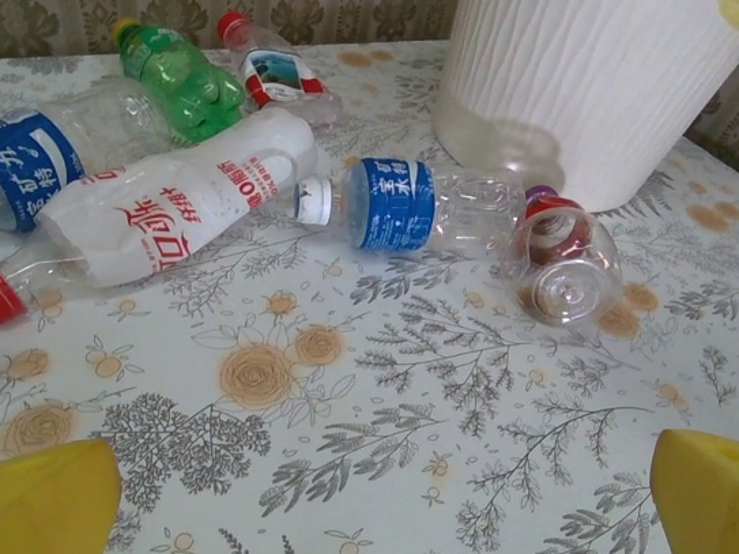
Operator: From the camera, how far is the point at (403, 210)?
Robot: around 34.7 cm
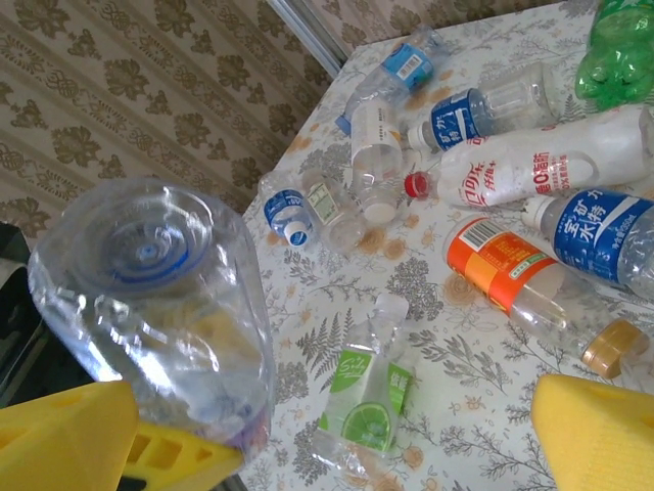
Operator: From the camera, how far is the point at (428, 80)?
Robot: around 60.2 cm
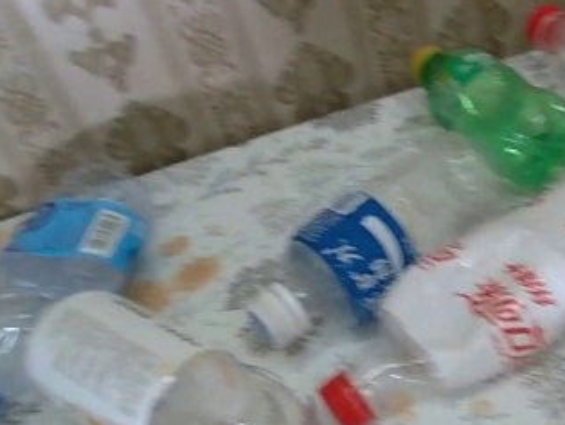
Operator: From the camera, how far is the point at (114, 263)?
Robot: around 45.9 cm
